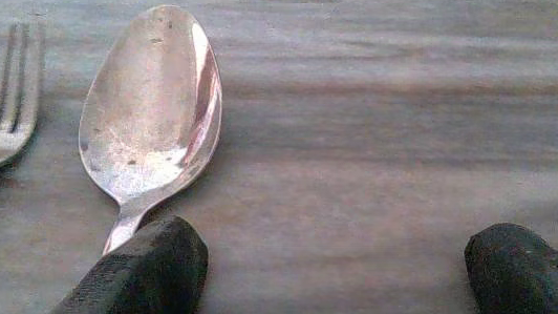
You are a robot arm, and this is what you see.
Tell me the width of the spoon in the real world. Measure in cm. 4.0 cm
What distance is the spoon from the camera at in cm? 11.8 cm
